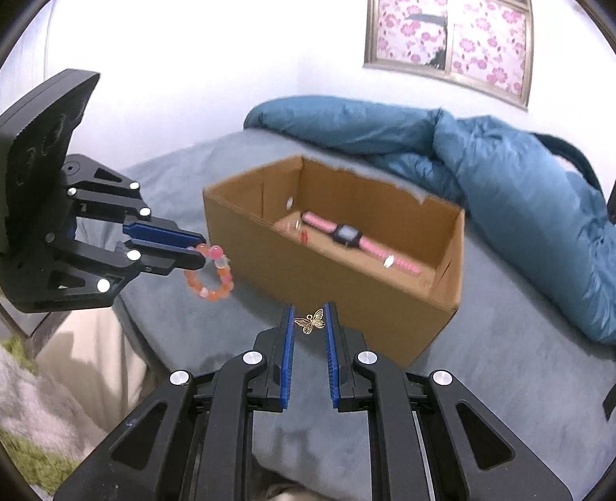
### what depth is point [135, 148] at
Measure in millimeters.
1076 mm.

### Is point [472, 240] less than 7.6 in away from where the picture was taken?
No.

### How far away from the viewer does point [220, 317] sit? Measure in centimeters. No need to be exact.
26 cm.

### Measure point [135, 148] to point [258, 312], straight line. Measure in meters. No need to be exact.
1.43 m.

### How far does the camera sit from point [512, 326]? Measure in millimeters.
259 mm.

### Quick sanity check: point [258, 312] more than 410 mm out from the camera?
No.

